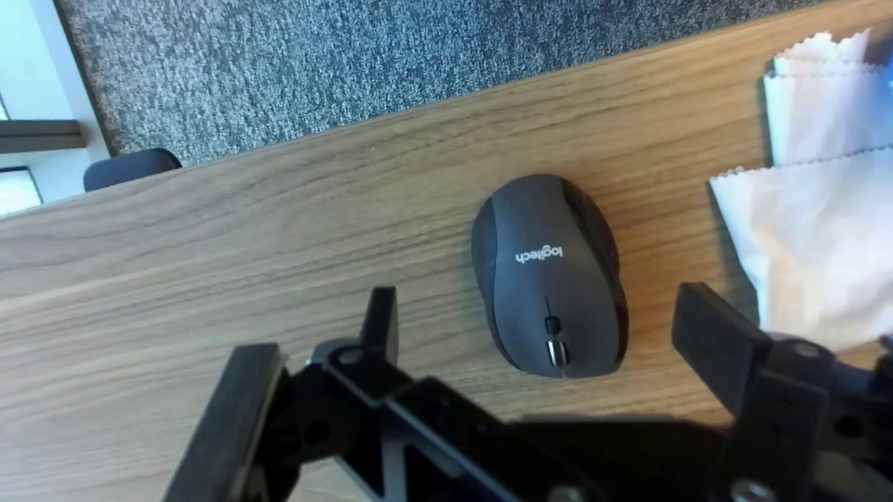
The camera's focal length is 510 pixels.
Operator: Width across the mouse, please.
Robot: 6.2 centimetres
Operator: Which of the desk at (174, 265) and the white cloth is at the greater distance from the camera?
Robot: I'd go with the desk.
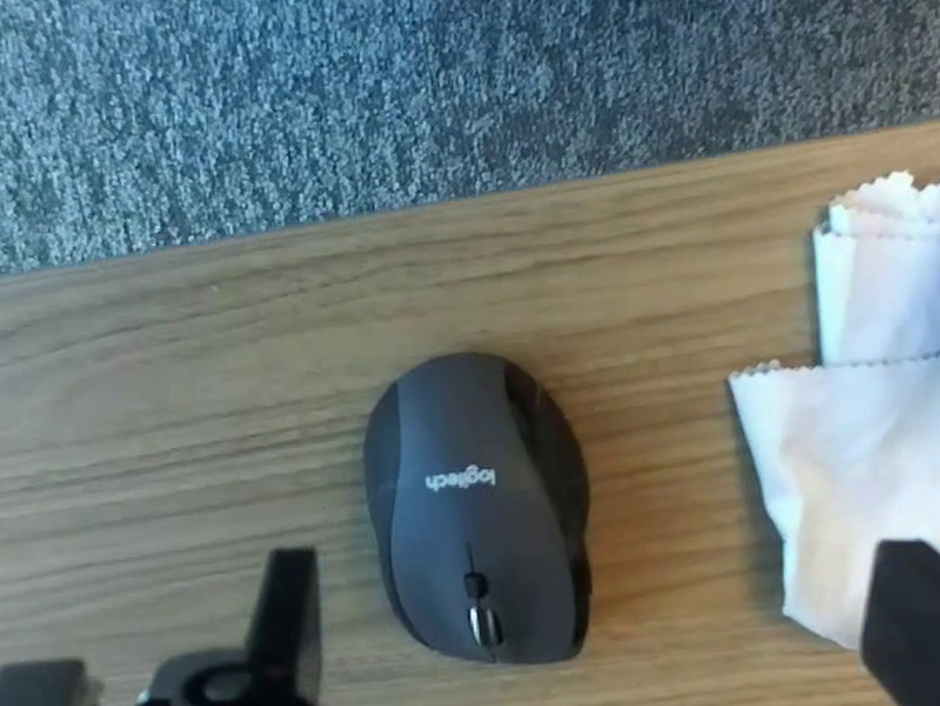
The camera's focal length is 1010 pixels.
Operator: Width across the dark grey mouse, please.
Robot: 6.5 centimetres
